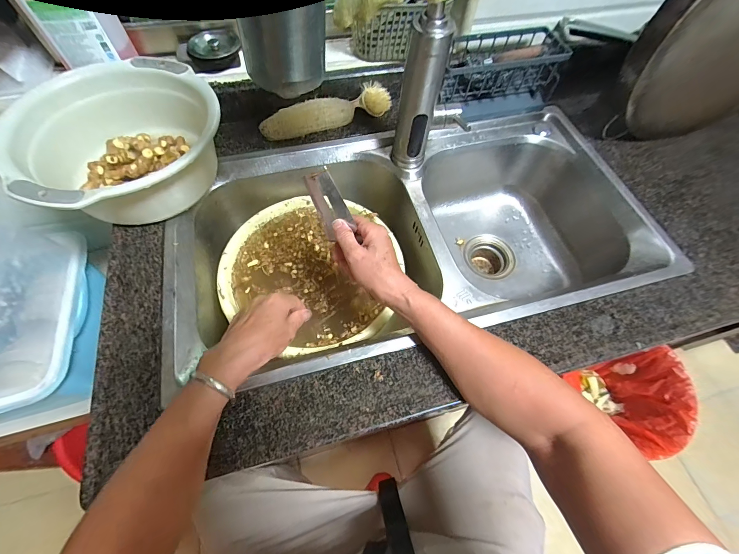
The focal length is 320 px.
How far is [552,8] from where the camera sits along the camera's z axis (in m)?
0.598

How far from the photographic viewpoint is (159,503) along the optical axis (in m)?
0.272

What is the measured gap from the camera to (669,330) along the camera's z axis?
1.397ft

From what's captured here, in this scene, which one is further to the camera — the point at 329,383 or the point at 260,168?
the point at 260,168

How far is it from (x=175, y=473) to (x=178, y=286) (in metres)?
0.244

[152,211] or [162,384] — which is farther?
[152,211]

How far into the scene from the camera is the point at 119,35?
47.7cm

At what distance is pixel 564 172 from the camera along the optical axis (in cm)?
63.1

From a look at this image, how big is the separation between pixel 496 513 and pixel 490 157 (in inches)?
25.25

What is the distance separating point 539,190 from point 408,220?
12.53 inches

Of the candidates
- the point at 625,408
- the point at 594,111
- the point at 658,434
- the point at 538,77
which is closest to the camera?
the point at 658,434

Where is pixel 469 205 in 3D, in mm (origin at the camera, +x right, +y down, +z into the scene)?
(223, -159, 722)

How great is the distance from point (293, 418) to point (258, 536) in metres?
0.271

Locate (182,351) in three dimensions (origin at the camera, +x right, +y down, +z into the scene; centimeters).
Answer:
(-23.2, 9.2, 40.1)

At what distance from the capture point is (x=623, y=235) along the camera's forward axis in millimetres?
542

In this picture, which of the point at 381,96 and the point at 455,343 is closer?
the point at 455,343

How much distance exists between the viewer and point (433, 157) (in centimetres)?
60.2

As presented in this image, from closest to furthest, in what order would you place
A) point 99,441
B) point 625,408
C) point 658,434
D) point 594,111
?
point 99,441 → point 658,434 → point 625,408 → point 594,111

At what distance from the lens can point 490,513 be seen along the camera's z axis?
1.724ft

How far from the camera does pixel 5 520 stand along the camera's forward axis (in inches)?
37.19

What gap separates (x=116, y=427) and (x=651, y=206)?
0.803 m

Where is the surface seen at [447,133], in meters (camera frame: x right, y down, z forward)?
(0.150, -0.277, 0.622)

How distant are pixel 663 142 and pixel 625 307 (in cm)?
37.2
